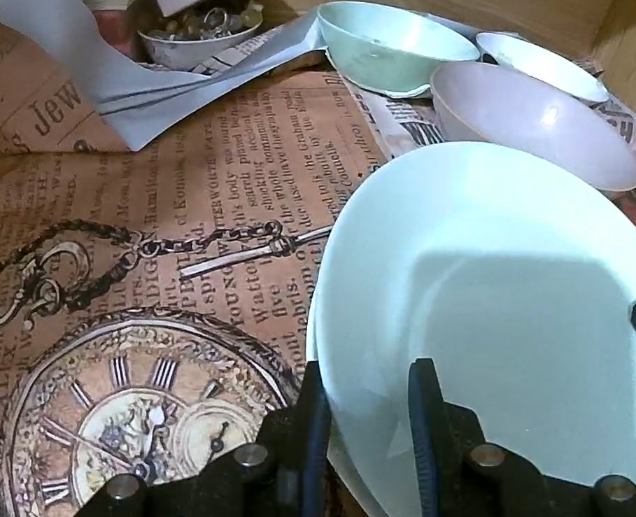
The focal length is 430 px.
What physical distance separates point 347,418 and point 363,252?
0.06 m

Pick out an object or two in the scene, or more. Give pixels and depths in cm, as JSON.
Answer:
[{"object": "brown vintage-print paper table cover", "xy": [151, 202], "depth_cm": 22.6}]

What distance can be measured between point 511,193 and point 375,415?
13.0cm

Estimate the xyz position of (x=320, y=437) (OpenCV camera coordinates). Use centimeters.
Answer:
(0.0, 4.0, 9.0)

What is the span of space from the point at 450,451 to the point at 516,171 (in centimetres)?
15.7

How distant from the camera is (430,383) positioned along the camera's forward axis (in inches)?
4.13

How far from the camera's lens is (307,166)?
0.27 meters

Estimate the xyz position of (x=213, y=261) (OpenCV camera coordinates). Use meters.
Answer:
(-0.050, 0.002, 0.203)

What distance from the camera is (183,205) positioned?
0.745 feet

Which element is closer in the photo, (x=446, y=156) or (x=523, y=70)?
(x=446, y=156)

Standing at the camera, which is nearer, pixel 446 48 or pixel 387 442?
pixel 387 442

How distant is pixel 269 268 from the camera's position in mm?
205

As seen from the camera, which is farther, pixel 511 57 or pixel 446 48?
pixel 511 57

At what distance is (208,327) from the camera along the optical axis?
0.18 metres

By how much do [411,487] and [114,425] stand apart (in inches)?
4.33

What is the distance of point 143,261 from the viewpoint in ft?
0.65

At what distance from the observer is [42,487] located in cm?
12.0

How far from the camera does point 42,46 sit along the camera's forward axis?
0.687 feet
